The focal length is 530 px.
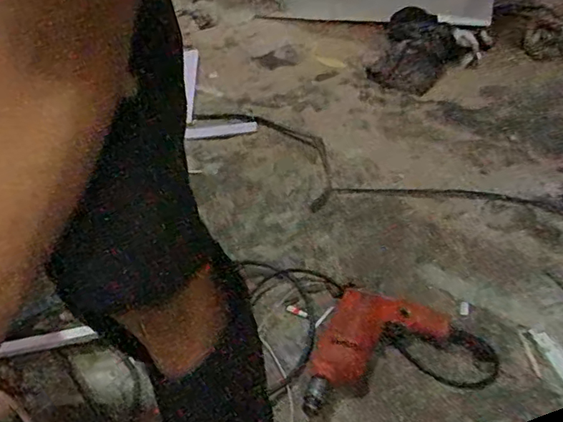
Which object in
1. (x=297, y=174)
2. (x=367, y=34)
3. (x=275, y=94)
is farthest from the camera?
(x=367, y=34)

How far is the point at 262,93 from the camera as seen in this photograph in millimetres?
1374

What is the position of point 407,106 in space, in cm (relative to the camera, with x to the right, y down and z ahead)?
(31.7, -26.2, 132.4)

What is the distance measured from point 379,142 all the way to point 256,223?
1.551ft

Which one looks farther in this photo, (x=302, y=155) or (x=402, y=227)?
(x=302, y=155)

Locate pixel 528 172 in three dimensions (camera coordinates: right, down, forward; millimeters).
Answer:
(501, -78, 1063)

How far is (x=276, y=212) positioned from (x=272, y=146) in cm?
18.2

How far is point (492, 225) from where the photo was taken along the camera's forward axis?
3.309 ft

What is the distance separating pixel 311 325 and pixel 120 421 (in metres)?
0.319

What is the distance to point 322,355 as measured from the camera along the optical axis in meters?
0.809

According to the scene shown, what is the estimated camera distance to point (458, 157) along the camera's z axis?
1.230 meters

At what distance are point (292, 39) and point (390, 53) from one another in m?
0.370

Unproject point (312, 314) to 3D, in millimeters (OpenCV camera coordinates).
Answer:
(51, 172, 875)

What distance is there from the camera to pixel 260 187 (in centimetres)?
111.6

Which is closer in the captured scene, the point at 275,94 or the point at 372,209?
the point at 372,209

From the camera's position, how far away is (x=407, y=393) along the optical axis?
2.553 feet

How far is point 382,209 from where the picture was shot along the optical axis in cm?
105.0

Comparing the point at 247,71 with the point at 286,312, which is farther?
the point at 247,71

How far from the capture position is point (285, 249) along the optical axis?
0.988 m

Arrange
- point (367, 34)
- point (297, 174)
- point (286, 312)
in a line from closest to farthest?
point (286, 312)
point (297, 174)
point (367, 34)

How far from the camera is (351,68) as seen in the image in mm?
1359

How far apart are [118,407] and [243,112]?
0.767 meters
